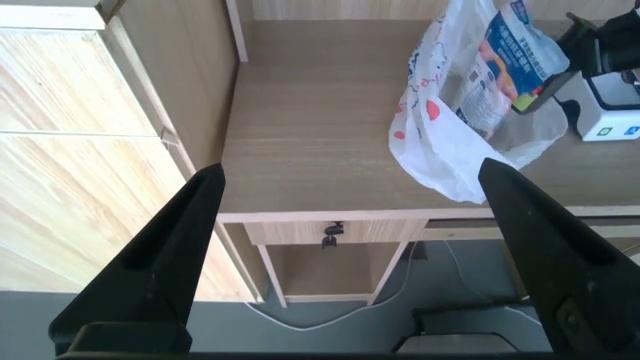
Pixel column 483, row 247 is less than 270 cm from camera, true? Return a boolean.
true
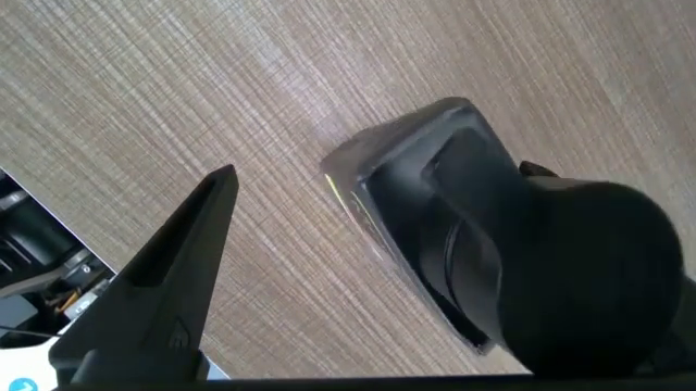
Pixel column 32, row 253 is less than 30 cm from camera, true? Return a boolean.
false
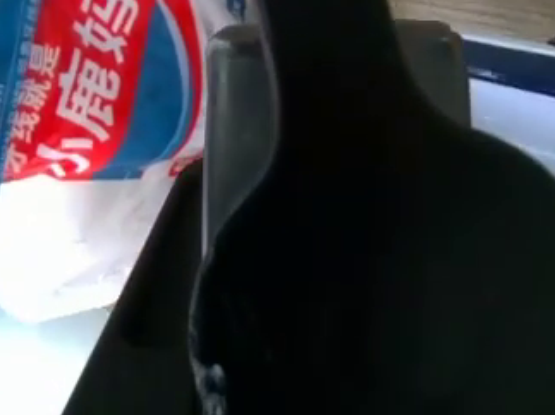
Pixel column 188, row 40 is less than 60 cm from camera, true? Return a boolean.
true
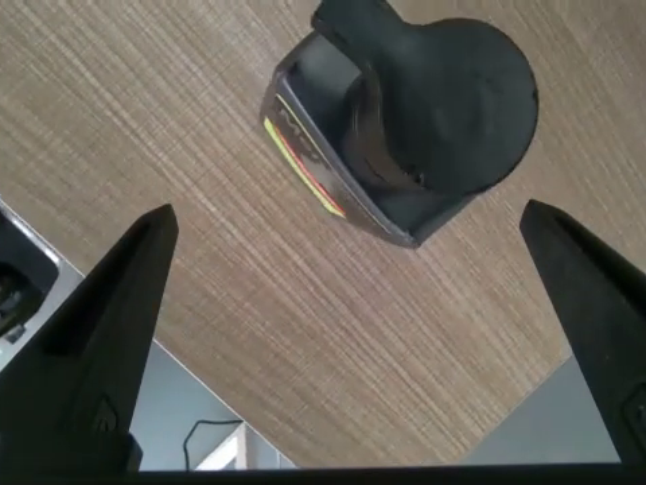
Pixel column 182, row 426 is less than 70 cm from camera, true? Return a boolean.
false
